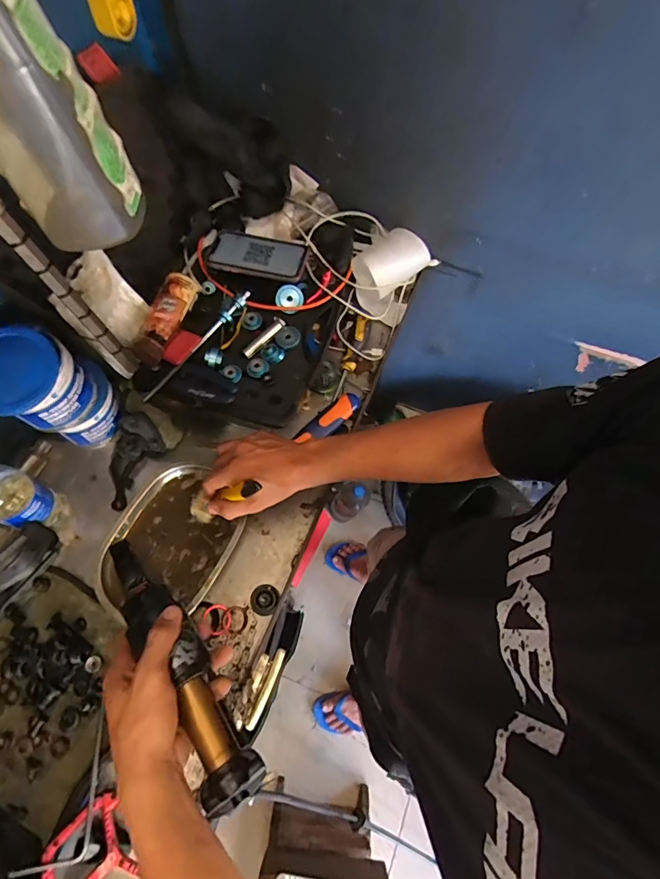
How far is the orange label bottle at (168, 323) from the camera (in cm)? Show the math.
Opposite edges: (188, 276), (141, 361)
Actual size across the view ~ 14.4 cm
Size in the image = sqrt((188 - 141)**2 + (361 - 276)**2) = 97 px
Focal length ~ 440 px
Depth = focal length * actual size / size in the image = 440 * 14.4 / 97 = 65.3 cm
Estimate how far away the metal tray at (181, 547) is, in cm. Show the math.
Opposite edges: (206, 469), (116, 609)
Actual size across the view ~ 22.5 cm
Size in the image = sqrt((206 - 116)**2 + (609 - 469)**2) = 166 px
Depth = focal length * actual size / size in the image = 440 * 22.5 / 166 = 59.6 cm
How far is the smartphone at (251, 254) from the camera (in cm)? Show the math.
Opposite edges: (212, 248), (304, 265)
Actual size across the view ~ 14.7 cm
Size in the image = sqrt((304 - 212)**2 + (265 - 248)**2) = 94 px
Depth = focal length * actual size / size in the image = 440 * 14.7 / 94 = 68.8 cm
